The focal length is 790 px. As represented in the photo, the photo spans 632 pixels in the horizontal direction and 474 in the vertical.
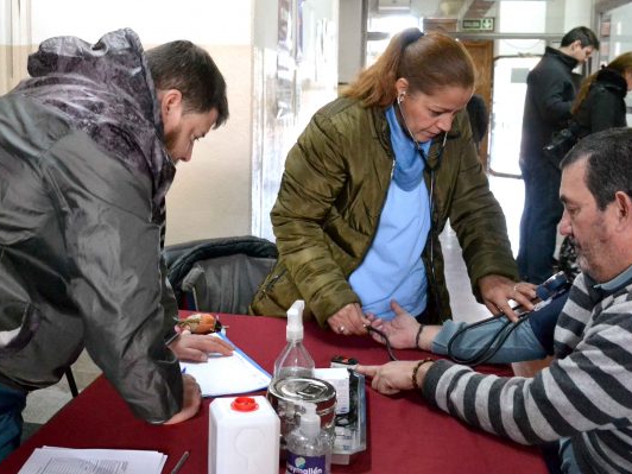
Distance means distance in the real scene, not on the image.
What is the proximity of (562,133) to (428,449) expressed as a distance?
146 inches

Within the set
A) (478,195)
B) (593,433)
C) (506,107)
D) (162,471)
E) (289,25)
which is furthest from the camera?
(506,107)

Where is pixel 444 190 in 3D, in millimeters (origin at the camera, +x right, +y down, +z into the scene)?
(321, -116, 1972)

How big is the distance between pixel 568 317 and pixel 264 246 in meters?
1.08

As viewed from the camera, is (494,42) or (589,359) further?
(494,42)

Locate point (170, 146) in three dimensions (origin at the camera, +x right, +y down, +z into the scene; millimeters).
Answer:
(-250, -155, 1351)

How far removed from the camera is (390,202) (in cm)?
192

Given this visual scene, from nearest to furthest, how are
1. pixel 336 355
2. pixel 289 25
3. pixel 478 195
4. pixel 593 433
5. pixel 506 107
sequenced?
pixel 593 433 → pixel 336 355 → pixel 478 195 → pixel 289 25 → pixel 506 107

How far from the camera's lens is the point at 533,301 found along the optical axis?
1.83 m

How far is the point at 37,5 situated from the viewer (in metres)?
2.95

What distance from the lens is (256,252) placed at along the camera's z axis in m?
2.38

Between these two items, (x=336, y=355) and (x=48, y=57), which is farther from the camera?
(x=336, y=355)

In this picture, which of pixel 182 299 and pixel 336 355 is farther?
pixel 182 299

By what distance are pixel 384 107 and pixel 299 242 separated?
0.39 metres

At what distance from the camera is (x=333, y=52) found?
710cm

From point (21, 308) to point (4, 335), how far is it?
0.06 metres

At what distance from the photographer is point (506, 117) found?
12.2 meters

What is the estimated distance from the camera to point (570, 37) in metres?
5.07

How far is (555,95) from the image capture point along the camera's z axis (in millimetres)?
4898

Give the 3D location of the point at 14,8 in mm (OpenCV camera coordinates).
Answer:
(-1130, -856, 2936)

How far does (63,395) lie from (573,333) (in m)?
2.28

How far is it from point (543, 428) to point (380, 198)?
0.78 m

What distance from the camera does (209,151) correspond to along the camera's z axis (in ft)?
9.51
